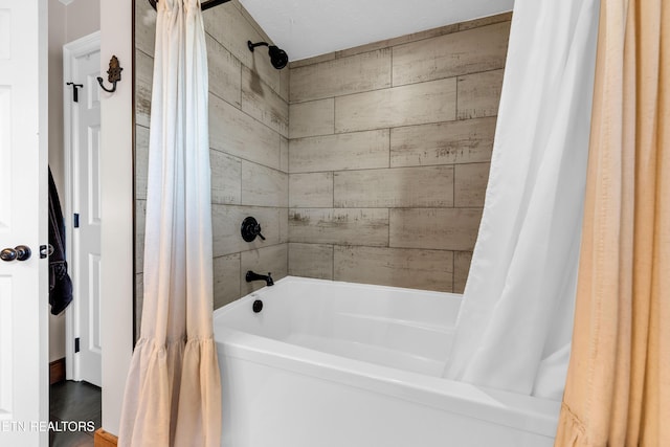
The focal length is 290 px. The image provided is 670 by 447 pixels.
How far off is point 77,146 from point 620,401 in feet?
8.46

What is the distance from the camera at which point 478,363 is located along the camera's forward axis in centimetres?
79

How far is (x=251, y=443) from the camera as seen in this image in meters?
1.05

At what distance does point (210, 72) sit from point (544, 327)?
1708 mm

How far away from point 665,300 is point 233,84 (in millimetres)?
1842

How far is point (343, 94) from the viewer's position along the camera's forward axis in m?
2.07

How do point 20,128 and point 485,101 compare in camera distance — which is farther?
point 485,101

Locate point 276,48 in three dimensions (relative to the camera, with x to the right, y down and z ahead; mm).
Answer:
(-382, -1149, 1896)

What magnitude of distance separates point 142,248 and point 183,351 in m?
0.43

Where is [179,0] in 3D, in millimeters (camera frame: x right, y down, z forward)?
(-560, -804, 1040)

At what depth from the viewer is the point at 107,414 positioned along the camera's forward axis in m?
1.25

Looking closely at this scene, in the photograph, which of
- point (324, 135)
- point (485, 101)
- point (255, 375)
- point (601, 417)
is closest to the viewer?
point (601, 417)

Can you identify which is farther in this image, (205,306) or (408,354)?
(408,354)

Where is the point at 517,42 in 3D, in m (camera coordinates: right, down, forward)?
(0.47, -0.46, 0.74)

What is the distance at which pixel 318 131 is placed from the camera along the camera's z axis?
2.14 metres

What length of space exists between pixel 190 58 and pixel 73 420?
191 cm

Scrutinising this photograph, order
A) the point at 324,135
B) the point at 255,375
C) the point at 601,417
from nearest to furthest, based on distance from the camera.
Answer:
the point at 601,417 < the point at 255,375 < the point at 324,135

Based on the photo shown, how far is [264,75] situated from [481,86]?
54.0 inches

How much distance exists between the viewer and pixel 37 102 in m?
1.17

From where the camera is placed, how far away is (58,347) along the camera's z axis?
1819mm

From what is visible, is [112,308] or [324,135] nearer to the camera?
[112,308]

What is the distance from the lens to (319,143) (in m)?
2.14

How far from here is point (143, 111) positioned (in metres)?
1.12
